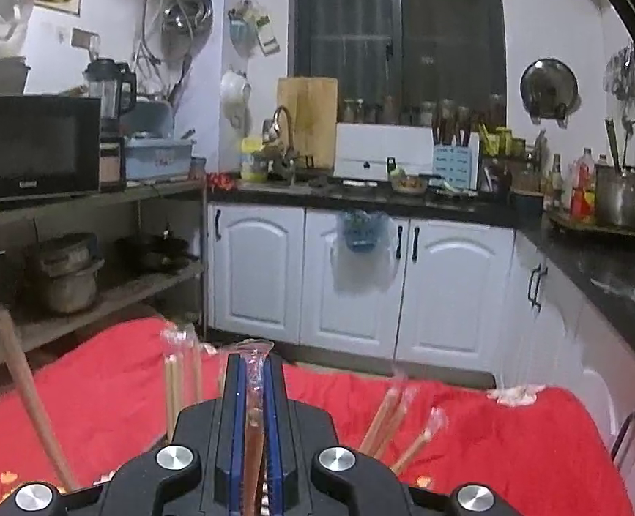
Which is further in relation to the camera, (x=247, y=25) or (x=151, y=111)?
(x=247, y=25)

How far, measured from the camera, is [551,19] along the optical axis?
178.7cm

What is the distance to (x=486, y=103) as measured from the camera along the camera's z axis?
205.1 centimetres

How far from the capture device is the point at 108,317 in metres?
1.401

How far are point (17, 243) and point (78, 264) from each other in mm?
365

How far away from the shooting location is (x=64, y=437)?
1.466 ft

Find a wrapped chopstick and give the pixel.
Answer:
(245, 511)

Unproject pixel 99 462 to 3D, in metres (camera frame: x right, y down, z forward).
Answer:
(-0.234, 0.228, 0.417)

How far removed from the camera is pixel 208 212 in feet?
6.089

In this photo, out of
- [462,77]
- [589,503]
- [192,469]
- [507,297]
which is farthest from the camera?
[462,77]

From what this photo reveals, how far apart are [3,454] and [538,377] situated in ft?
3.762

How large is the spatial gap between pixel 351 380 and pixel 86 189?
0.832 m

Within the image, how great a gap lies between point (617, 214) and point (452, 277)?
2.281ft

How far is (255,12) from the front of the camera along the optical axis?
210.0cm

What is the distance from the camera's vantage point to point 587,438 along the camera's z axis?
47.6 cm

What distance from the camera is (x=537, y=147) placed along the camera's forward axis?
6.241 ft

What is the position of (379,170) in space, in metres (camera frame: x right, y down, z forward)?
(0.311, -0.430, 2.198)

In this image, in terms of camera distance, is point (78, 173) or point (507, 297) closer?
point (78, 173)
